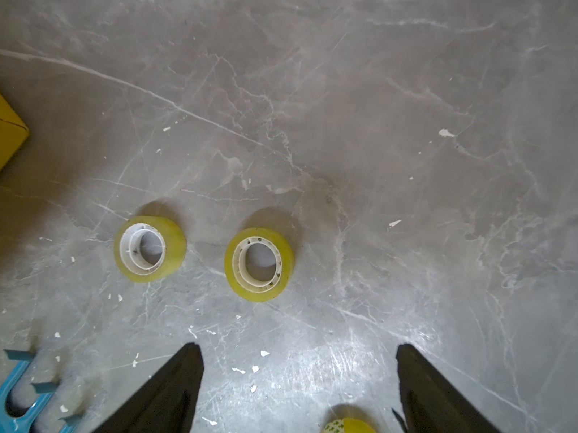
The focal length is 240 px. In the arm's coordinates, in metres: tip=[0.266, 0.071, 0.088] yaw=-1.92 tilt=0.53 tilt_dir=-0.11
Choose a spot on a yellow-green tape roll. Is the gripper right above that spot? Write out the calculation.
Yellow-green tape roll: pixel (143, 271)
Where the gripper would land: (311, 299)
Error right in the picture: about -0.124 m
Error up in the picture: about 0.018 m
Picture right, in the arm's axes = (cos(yaw), sin(yaw)) = (cos(-1.92), sin(-1.92)) = (-0.342, -0.940)
Picture up, in the arm's axes = (-sin(yaw), cos(yaw)) = (0.940, -0.342)
Move = error right * picture right + error up * picture up = -0.124 * (-0.342, -0.940) + 0.018 * (0.940, -0.342) = (0.059, 0.110) m
Goal = tip + move = (0.266, 0.071) + (0.059, 0.110) = (0.325, 0.181) m
Length of the move = sqrt(0.059^2 + 0.110^2) = 0.125 m
Lined up (within 0.02 m)? 0.125 >= 0.02, so no
